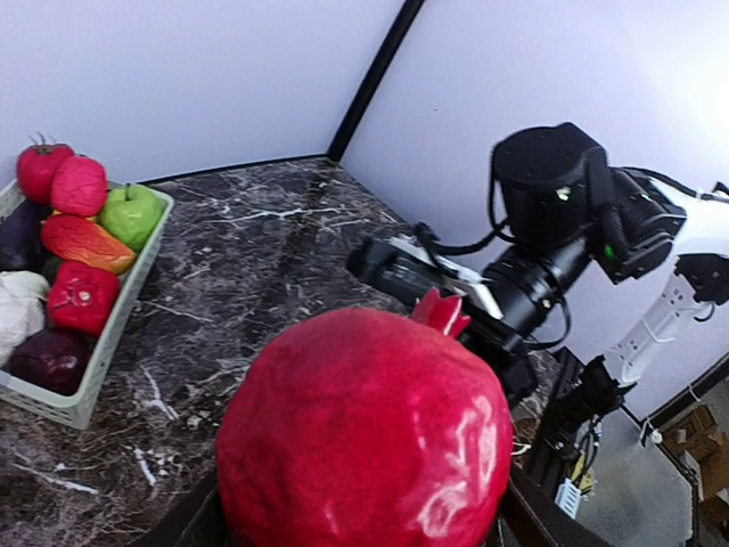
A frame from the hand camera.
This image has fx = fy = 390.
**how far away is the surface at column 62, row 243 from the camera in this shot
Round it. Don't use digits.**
thirty-two centimetres

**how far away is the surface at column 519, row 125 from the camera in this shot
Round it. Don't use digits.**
seventy centimetres

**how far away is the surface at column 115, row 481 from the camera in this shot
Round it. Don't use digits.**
twenty-seven centimetres

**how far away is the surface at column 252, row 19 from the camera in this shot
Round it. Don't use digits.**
fifty-two centimetres

